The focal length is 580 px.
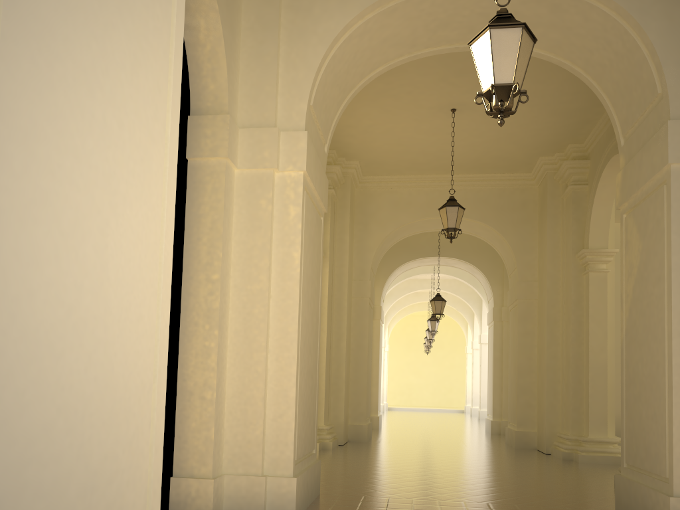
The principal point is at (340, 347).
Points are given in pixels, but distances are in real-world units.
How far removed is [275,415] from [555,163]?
1018cm

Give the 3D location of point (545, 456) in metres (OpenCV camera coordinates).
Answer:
(4.34, 2.30, 12.28)

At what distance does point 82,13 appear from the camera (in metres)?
2.09

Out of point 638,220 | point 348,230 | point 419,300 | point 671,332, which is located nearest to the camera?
point 671,332

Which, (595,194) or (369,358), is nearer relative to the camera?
(595,194)

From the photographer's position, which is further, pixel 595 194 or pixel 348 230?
pixel 348 230

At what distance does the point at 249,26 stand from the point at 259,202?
1912mm

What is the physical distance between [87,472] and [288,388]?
3770mm

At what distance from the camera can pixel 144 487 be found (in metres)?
2.65

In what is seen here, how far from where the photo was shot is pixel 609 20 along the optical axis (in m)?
6.03

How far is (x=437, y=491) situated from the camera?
7.67 m

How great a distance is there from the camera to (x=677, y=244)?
554cm

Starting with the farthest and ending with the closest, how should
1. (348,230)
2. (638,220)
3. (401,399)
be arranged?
(401,399) > (348,230) > (638,220)

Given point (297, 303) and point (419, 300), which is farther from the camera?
point (419, 300)

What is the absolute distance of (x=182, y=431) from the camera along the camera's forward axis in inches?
222

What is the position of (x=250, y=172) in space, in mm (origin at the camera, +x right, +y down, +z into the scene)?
(-935, -1816, 6043)

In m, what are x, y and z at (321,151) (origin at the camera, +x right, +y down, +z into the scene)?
(-0.23, -2.39, 7.08)

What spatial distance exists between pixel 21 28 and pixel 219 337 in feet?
13.2

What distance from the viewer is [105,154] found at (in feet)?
7.44

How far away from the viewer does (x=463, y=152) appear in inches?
507

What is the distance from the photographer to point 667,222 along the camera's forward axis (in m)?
5.66

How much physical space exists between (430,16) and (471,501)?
5.69 m

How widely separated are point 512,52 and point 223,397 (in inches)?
155
